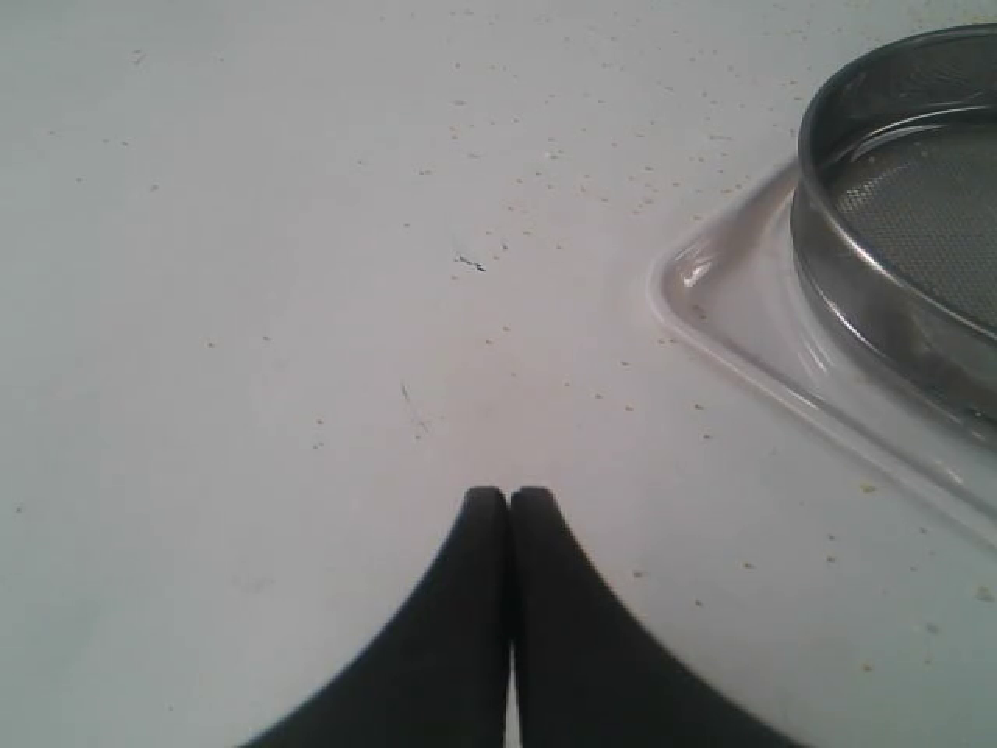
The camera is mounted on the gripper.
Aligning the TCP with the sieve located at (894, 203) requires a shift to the right.
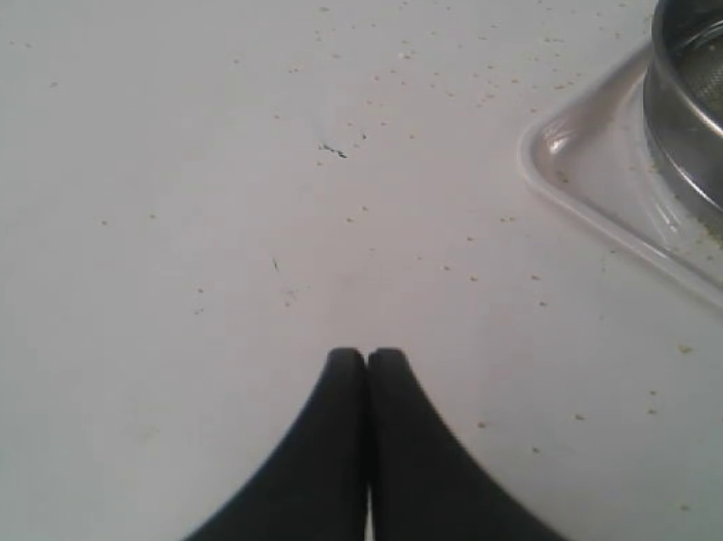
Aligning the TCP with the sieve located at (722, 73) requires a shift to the right.
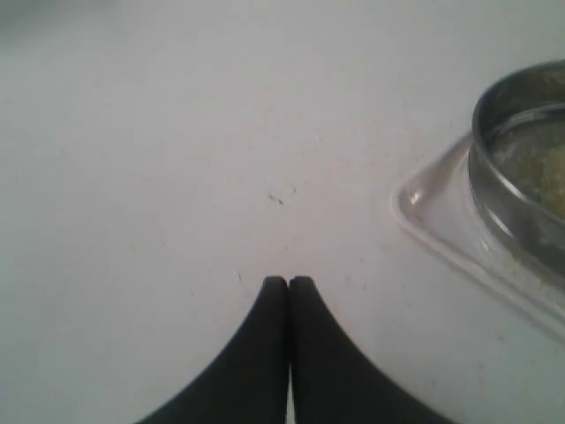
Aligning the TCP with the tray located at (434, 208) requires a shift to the right.
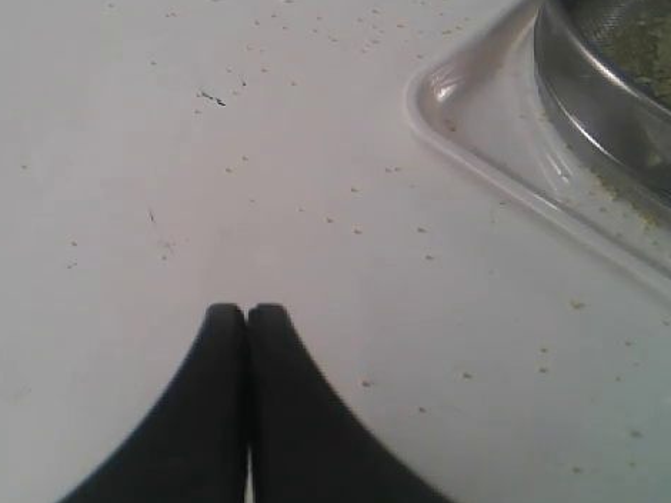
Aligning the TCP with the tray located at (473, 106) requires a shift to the right.
